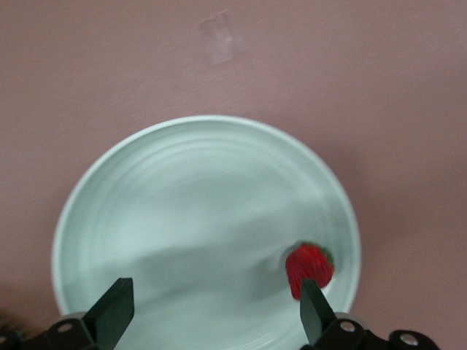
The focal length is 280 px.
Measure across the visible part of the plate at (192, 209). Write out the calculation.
True size ≈ 19.3 cm
Opposite edges: (56, 232), (357, 232)
Size in pixels = 357 - 56 = 301 px
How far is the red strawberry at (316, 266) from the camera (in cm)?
19.7
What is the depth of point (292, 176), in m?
0.20
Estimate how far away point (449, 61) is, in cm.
20.3
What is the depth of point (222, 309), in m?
0.21
